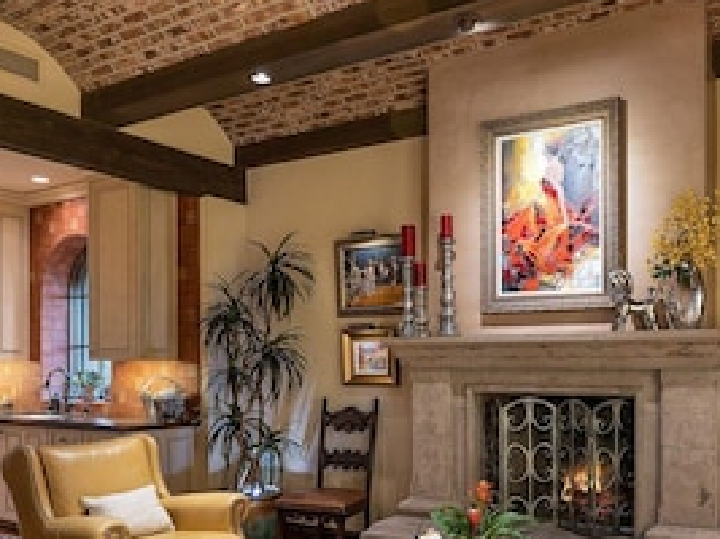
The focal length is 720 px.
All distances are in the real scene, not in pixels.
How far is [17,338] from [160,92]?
307 cm

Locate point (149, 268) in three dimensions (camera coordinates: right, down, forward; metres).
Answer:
(-1.49, 0.03, 5.49)

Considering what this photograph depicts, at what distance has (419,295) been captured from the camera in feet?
14.6

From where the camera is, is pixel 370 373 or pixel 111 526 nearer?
pixel 111 526

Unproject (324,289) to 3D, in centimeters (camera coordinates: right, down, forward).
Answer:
(-23, 18, 535)

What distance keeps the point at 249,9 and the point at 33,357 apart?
13.2ft

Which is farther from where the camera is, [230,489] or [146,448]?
[230,489]

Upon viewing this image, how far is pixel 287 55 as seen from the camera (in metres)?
4.11

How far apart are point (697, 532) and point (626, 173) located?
185 centimetres

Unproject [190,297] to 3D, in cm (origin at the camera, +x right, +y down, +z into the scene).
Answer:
(-123, 25, 555)

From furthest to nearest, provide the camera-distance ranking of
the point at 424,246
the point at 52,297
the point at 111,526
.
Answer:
the point at 52,297, the point at 424,246, the point at 111,526

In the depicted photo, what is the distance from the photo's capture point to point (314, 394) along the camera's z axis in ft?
17.4

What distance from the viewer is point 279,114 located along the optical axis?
5.52 meters

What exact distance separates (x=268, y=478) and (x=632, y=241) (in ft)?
10.3

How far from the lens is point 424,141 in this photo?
16.3ft

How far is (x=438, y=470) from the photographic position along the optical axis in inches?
160

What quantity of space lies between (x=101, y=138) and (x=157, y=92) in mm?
609

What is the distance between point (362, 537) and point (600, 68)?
9.58 feet

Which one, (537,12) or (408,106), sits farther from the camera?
(408,106)

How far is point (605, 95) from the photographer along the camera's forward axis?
3.85 m

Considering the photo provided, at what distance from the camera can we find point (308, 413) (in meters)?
5.29

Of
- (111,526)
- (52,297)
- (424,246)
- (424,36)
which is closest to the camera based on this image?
(111,526)

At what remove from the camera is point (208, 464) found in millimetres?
5398
